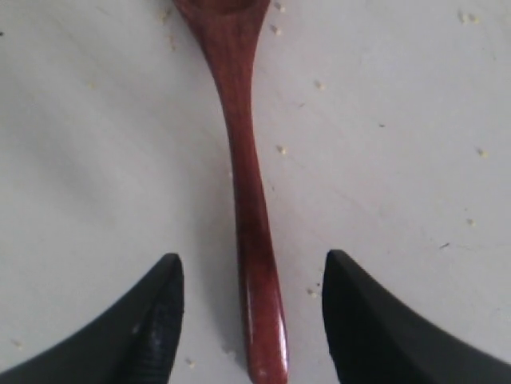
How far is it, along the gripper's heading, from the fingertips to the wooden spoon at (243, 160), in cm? I'd say 2.7 cm.
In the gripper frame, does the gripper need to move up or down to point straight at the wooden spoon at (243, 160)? Go up.
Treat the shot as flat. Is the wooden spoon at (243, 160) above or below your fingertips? In the shot, the wooden spoon at (243, 160) is above the fingertips.
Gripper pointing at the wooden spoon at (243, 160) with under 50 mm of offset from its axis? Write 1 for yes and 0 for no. 1
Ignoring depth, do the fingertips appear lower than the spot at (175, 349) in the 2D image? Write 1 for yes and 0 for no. 0.
